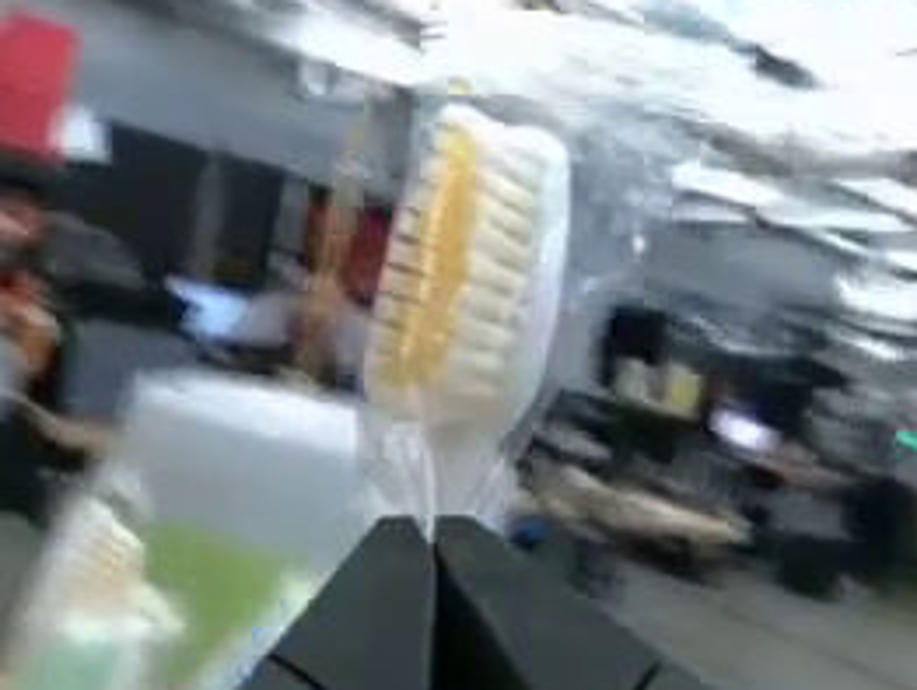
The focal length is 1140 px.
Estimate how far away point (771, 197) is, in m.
5.29
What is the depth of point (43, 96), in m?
2.06
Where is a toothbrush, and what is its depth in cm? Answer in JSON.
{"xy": [467, 309], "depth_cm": 11.3}
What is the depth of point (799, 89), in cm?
498.8
